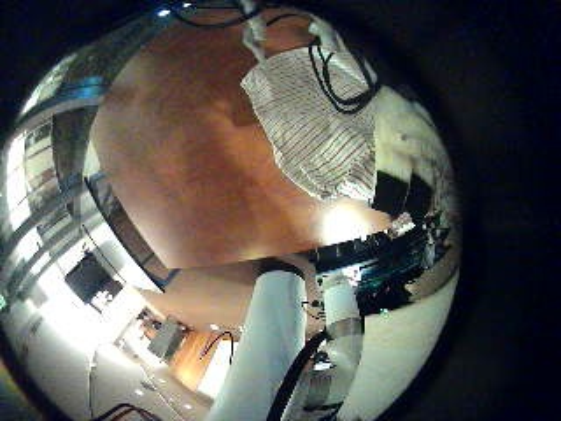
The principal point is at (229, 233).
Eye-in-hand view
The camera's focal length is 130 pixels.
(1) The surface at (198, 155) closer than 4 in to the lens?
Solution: no
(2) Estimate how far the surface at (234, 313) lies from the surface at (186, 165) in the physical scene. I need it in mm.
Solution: 2597 mm
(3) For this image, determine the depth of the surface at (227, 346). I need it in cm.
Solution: 318.8 cm
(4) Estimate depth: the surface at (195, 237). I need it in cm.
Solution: 31.2 cm
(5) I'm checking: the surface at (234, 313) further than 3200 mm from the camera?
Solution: no
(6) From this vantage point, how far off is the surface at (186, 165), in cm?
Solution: 21.8 cm
